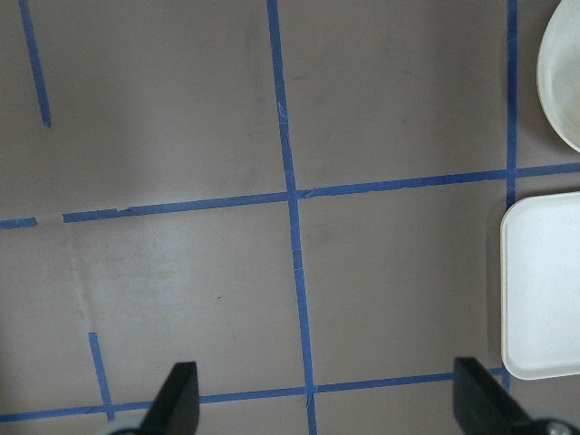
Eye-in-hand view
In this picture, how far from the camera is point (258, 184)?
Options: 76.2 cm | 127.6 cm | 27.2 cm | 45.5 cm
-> 45.5 cm
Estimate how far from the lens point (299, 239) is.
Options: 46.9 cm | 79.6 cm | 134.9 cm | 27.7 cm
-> 46.9 cm
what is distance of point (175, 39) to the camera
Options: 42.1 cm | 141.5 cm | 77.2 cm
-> 42.1 cm
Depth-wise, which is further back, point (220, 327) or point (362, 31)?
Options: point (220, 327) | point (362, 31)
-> point (220, 327)
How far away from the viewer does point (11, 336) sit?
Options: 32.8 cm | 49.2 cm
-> 49.2 cm
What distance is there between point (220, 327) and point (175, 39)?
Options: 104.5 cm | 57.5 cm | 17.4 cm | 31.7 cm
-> 31.7 cm
